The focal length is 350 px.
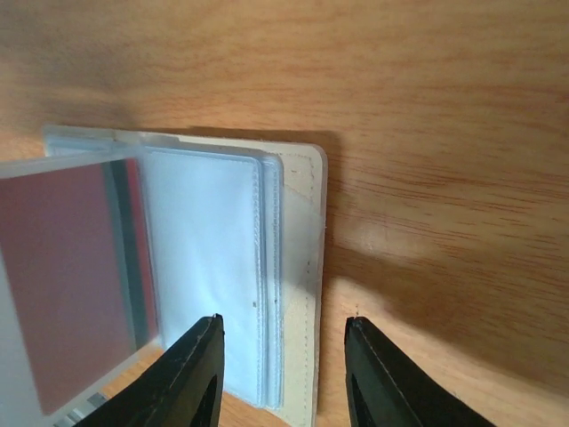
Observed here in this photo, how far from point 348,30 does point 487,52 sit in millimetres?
33

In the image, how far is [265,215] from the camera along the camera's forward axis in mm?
109

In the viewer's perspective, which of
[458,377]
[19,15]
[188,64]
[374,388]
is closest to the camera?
[374,388]

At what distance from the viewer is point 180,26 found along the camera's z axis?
0.117m

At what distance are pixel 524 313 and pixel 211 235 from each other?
94 mm

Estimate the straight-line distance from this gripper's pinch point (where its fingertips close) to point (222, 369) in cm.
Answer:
2.1

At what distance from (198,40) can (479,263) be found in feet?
0.353

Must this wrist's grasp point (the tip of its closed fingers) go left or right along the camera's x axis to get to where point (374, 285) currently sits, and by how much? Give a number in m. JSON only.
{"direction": "right", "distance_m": 0.027}

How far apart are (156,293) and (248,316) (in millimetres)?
53

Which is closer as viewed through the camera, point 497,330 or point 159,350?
point 497,330

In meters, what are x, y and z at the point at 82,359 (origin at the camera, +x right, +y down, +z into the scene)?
(-0.072, 0.053, 0.124)

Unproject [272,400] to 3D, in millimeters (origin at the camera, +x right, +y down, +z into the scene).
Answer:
(-4, 72, 133)

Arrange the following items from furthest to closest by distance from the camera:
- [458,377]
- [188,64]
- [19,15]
1. [19,15]
2. [188,64]
3. [458,377]

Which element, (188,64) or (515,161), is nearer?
(515,161)

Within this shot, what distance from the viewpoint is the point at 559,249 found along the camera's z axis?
7.7 centimetres

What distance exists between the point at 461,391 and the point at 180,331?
0.109 m

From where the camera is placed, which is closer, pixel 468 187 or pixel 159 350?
pixel 468 187

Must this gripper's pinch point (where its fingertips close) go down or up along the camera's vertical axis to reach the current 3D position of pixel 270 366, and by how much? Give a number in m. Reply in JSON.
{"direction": "down", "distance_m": 0.022}

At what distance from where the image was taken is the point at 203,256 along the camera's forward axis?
5.05 inches

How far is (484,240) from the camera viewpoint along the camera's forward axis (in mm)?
85

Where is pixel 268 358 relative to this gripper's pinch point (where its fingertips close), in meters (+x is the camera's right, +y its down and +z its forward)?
(-0.005, 0.019, 0.030)

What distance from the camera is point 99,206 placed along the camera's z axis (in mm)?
125

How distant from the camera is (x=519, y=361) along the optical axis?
0.088m

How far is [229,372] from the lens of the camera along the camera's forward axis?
0.137 metres

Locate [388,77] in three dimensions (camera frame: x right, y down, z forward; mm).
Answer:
(27, -33, 87)

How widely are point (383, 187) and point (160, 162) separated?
8.1 cm

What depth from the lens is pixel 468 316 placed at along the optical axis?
0.092 m
